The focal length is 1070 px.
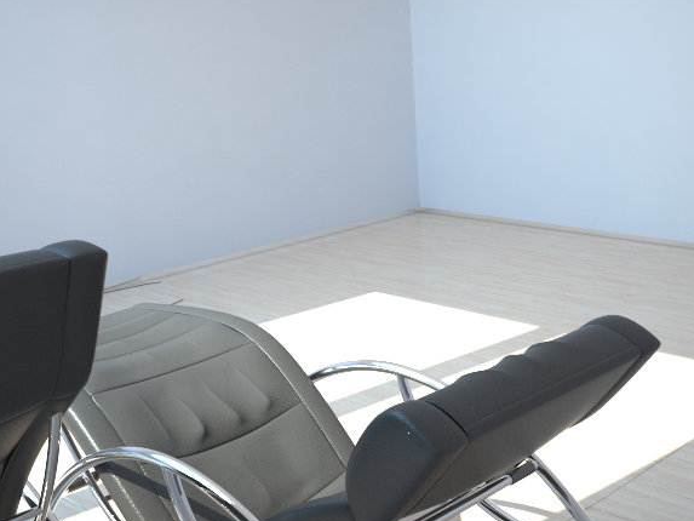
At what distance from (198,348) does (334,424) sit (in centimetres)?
48

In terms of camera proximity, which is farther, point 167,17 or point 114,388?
point 167,17

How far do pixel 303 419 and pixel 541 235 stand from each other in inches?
182

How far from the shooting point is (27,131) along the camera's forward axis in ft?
20.7

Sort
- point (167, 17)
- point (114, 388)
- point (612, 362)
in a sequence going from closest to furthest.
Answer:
1. point (612, 362)
2. point (114, 388)
3. point (167, 17)

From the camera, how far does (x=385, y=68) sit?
8161 mm

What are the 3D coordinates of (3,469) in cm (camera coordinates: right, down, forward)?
(-73, 44, 239)

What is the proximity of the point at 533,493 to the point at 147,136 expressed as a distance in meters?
4.01

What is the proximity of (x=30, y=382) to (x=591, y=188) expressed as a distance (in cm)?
575

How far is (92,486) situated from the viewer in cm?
298

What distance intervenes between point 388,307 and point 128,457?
3460mm

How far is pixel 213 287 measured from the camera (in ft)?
22.0

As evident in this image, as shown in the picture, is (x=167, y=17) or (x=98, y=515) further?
(x=167, y=17)

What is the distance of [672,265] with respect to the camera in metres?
6.46

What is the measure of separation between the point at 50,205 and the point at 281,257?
1.61 metres

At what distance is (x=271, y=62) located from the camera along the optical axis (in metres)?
7.42

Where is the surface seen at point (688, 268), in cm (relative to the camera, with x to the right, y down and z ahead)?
(207, 5, 638)

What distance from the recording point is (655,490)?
3627 mm

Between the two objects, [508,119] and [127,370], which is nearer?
[127,370]

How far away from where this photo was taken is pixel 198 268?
285 inches

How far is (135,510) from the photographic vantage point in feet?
9.13

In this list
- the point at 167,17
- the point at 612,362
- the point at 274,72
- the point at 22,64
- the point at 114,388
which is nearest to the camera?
the point at 612,362

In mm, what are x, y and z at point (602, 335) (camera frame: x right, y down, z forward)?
(556, 163, 2311)
